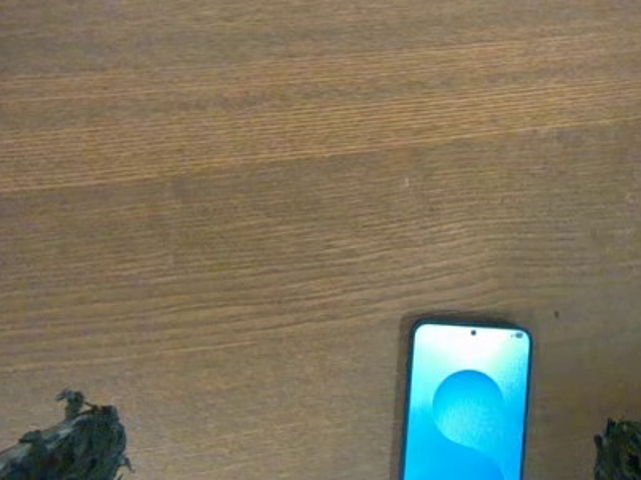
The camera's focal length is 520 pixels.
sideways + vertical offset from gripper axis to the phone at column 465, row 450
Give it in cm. right 5.8 cm / down 17.2 cm
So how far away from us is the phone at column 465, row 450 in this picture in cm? approximately 31.6 cm
